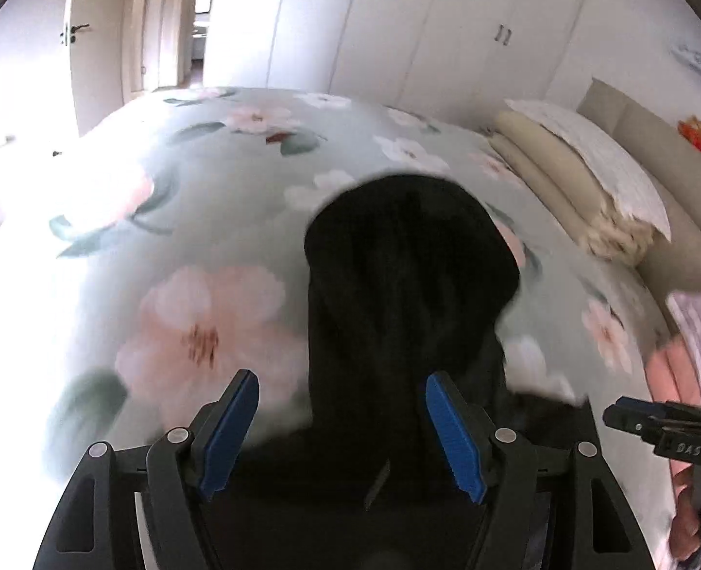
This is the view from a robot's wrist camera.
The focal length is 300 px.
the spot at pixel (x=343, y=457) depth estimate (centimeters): 22
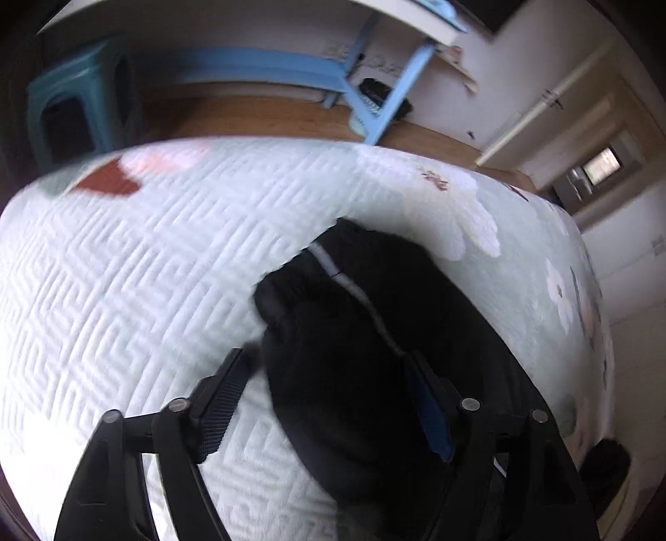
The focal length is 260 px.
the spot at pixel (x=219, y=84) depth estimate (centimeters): 88
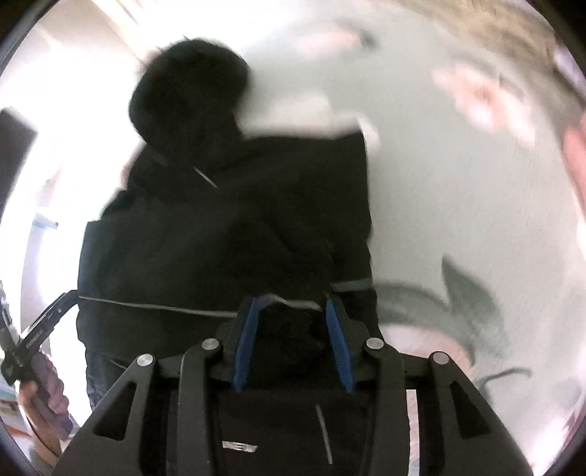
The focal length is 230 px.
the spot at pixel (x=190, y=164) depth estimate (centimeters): 24
